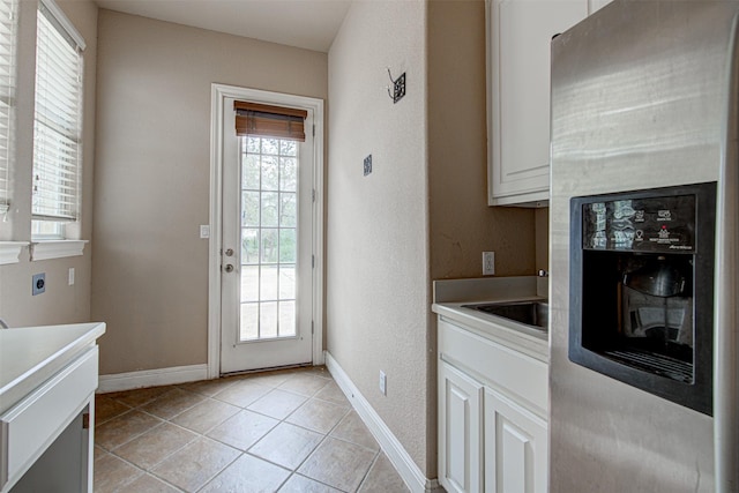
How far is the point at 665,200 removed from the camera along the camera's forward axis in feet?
1.97

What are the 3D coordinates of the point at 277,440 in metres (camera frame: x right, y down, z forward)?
(-0.55, 1.16, 2.10)

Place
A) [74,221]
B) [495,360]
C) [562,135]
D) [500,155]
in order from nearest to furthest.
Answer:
1. [562,135]
2. [495,360]
3. [500,155]
4. [74,221]

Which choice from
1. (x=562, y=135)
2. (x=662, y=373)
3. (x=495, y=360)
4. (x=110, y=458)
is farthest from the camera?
(x=110, y=458)

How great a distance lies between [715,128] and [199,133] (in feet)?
10.6

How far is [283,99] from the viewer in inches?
126

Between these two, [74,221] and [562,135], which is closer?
[562,135]

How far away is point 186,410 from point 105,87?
2526 millimetres

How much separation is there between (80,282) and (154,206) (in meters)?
0.75

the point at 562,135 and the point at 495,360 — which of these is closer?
the point at 562,135

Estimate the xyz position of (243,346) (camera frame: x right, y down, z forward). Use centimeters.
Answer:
(-112, 89, 311)

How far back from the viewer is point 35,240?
208 cm

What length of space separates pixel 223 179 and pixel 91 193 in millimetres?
942

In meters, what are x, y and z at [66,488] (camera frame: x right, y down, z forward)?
(-0.94, 0.75, 1.09)

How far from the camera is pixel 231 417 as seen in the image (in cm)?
237

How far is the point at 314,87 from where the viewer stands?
130 inches

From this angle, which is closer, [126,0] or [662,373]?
[662,373]

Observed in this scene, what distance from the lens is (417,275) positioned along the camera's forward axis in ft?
5.49

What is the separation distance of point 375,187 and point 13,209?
6.22 ft

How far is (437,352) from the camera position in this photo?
5.20ft

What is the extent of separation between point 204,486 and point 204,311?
156cm

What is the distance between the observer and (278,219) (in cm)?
320

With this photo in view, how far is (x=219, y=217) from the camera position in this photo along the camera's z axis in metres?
3.01
